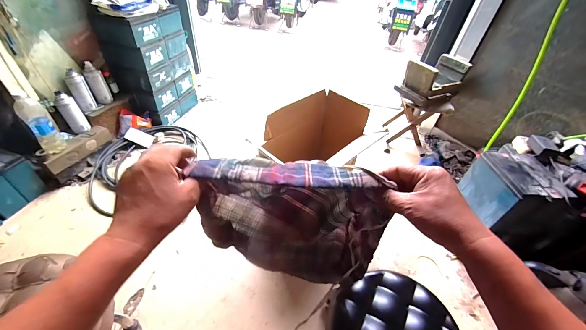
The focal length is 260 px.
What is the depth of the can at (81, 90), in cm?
100.3
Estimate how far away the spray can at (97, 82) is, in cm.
107.2
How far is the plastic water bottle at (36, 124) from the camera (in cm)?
88.1
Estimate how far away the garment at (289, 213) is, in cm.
50.6
